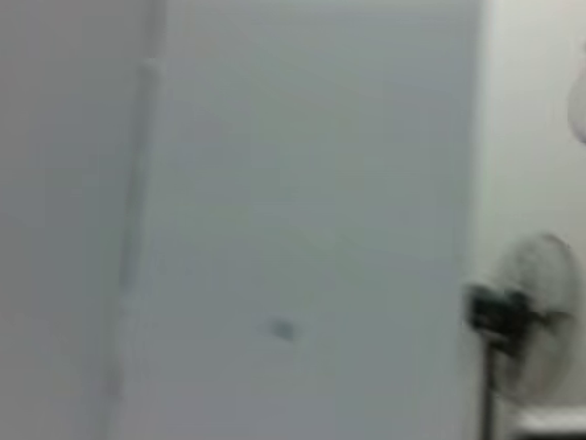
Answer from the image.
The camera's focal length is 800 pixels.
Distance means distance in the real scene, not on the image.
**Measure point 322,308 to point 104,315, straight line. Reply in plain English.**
0.25 m

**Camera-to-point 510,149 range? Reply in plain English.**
Somewhere near 2.27 m.

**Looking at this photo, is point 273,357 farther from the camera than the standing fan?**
Nope.

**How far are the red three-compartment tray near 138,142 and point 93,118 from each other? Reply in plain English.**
I can't spot any red three-compartment tray.

